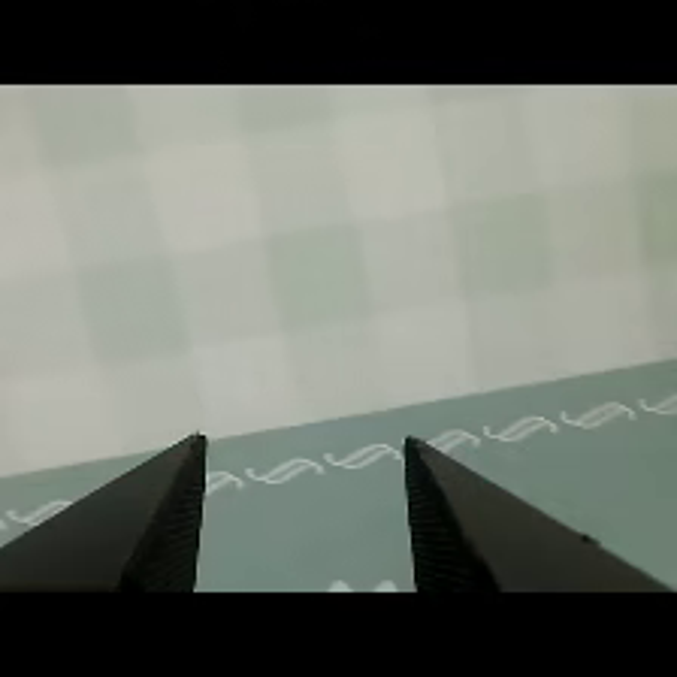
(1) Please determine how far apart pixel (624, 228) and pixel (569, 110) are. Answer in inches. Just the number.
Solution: 2
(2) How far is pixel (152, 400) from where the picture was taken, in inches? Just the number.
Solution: 12
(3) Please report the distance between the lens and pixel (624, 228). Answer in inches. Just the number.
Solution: 12
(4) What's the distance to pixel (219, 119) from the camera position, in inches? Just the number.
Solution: 11
